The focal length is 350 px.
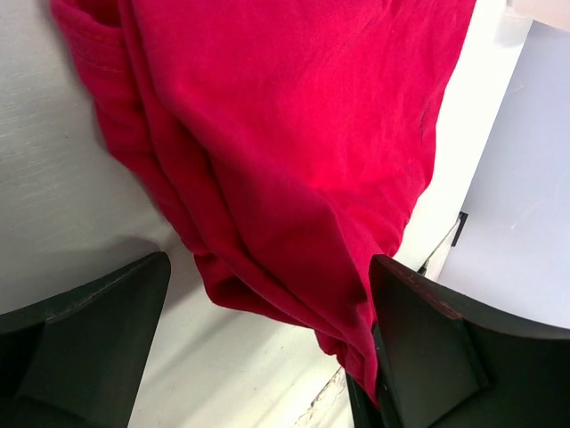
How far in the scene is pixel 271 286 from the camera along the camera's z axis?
13.0 cm

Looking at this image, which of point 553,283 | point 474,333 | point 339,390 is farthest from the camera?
point 553,283

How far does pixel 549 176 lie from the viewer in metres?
0.648

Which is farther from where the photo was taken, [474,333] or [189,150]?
[189,150]

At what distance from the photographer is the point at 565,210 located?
657 millimetres

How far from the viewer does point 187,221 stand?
0.127 meters

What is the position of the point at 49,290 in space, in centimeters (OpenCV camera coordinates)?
(-7.7, 2.3, 11.4)

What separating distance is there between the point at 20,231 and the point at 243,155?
6.9 centimetres

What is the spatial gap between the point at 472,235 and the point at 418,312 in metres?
0.812

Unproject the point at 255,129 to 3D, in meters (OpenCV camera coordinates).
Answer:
(-0.010, -0.034, 0.131)

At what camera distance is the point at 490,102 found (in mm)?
533

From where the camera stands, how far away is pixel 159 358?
174mm

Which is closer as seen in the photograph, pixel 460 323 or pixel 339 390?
pixel 460 323

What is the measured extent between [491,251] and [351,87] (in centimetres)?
76.9

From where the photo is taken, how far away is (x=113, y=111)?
98 millimetres

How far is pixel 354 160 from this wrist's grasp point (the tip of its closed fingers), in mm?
90

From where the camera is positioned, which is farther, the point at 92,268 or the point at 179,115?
the point at 92,268

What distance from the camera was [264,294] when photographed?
5.16 inches

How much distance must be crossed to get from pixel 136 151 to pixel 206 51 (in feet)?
0.122

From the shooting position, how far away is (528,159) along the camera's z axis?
0.656m

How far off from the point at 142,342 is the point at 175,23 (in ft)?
0.336

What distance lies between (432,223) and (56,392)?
576mm

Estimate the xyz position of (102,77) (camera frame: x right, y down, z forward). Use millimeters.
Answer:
(-48, -38, 93)

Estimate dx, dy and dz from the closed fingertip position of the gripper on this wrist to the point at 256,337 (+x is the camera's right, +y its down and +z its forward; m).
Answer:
(-0.012, 0.067, 0.099)

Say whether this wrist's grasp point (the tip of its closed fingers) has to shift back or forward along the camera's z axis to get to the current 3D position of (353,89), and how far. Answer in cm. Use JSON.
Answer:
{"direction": "forward", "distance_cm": 3.3}

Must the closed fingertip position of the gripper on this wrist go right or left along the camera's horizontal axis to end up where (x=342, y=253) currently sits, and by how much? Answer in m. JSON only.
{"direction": "right", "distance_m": 0.028}

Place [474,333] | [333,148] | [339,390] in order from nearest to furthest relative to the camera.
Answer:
1. [474,333]
2. [333,148]
3. [339,390]
